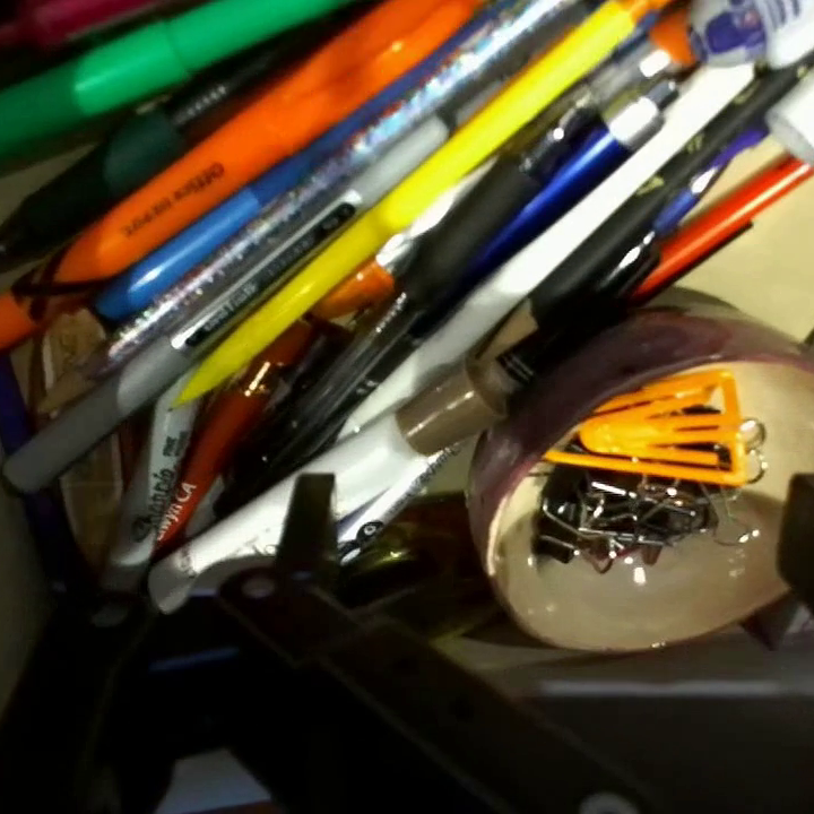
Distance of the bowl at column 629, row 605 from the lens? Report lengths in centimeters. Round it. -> 25 cm
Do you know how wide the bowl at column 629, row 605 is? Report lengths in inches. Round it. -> 4 in
